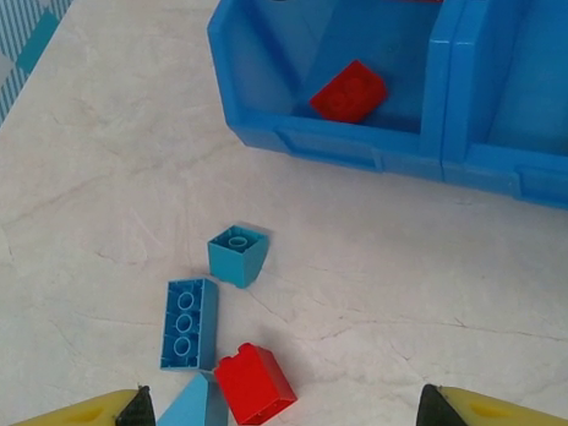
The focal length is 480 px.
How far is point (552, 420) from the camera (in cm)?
7.4
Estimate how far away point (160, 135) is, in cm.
44.4
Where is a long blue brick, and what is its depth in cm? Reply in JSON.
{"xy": [189, 322], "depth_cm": 34.8}
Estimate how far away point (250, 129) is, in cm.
33.4
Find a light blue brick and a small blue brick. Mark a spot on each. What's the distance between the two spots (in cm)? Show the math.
Light blue brick: pixel (194, 424), depth ≈ 29.9 cm
Small blue brick: pixel (238, 254), depth ≈ 33.0 cm
Gap across the image ≈ 10.8 cm
Depth gap = 33.0 - 29.9 = 3.1 cm
Total distance = sqrt(gap across the image^2 + depth gap^2) = sqrt(10.8^2 + 3.1^2) = 11.2 cm
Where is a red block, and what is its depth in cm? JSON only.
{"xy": [254, 382], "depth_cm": 29.4}
